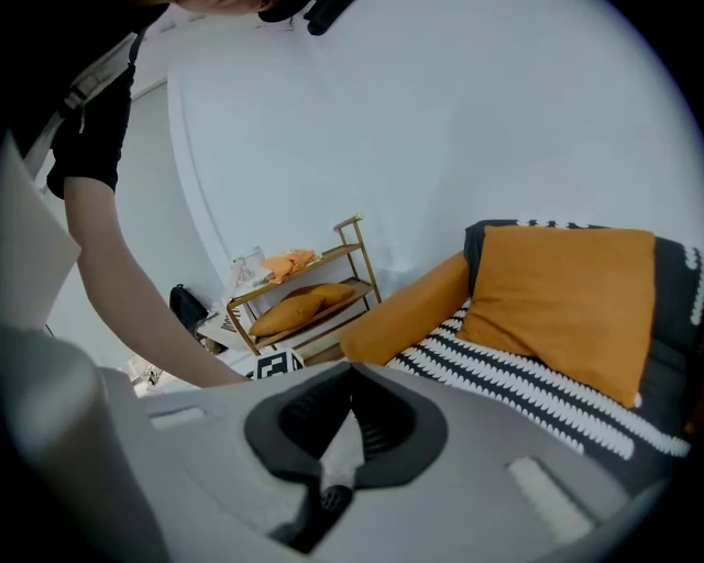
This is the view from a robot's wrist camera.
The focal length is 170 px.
camera-to-point [303, 339] distance:
108.9 centimeters
the sofa near [409, 311] distance from lens:
46.9 centimeters
